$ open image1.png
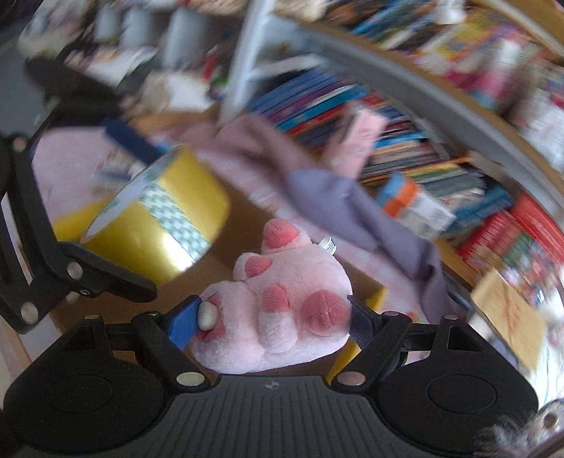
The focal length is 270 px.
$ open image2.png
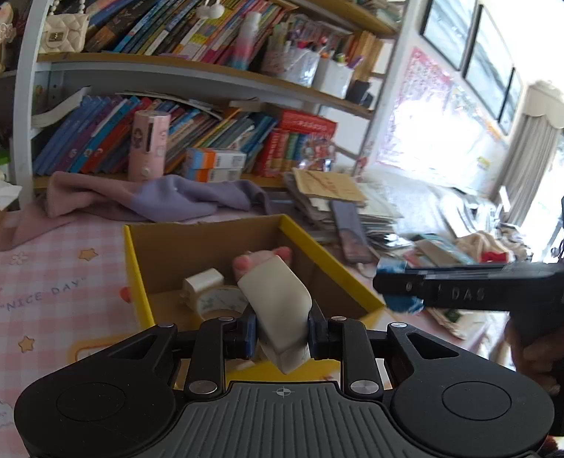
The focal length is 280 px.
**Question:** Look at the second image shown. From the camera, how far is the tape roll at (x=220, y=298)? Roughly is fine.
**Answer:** Roughly 37 cm.

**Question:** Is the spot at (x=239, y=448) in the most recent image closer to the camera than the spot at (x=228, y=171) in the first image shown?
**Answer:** Yes.

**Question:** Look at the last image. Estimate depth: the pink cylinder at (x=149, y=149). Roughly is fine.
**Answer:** Roughly 53 cm.

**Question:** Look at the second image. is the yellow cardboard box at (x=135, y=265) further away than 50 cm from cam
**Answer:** No.

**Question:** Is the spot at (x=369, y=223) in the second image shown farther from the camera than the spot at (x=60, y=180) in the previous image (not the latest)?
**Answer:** Yes.

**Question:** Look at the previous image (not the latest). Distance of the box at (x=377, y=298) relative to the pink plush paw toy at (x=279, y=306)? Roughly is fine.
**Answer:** Roughly 14 cm.

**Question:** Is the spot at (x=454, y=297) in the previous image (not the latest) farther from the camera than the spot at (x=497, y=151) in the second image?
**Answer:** No.

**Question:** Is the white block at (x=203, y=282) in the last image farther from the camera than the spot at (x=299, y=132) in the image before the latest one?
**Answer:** No.

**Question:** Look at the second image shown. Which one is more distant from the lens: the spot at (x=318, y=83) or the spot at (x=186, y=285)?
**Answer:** The spot at (x=318, y=83).

